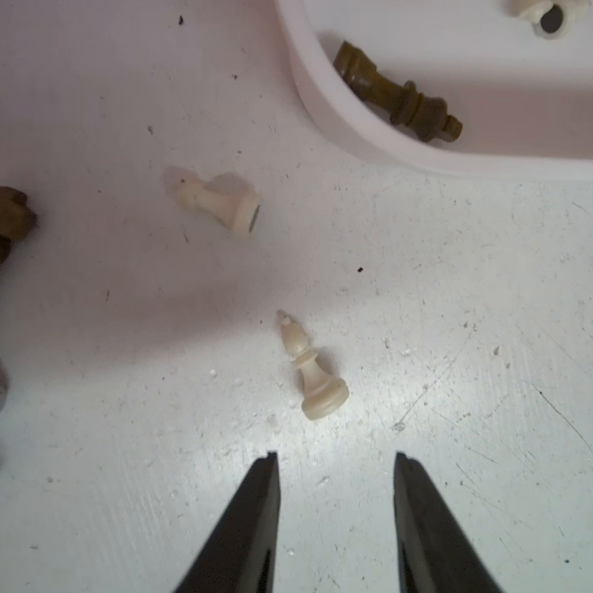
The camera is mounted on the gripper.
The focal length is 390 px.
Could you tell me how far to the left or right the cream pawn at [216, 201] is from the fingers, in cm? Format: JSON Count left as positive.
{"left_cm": 4.2}
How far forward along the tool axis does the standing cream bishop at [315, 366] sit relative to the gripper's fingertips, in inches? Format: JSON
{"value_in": 2.3}
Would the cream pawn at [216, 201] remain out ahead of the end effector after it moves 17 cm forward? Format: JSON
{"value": false}
